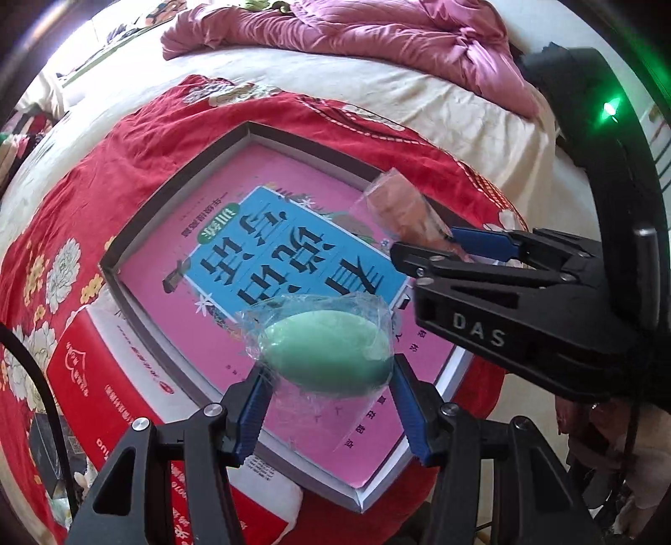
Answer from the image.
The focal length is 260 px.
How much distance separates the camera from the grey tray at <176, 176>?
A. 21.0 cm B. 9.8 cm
A
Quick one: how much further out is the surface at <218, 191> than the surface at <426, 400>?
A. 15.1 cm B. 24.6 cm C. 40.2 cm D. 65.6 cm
A
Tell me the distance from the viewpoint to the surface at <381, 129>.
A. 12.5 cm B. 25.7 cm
B
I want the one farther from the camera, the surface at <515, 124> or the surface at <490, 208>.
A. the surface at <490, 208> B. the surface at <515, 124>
B
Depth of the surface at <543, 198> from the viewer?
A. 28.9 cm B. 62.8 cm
A
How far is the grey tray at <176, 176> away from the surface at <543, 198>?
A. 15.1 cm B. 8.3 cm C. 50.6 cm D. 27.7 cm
C
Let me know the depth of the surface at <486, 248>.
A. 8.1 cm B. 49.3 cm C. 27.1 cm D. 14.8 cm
D
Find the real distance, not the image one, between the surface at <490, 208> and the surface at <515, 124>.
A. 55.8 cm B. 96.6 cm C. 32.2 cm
C
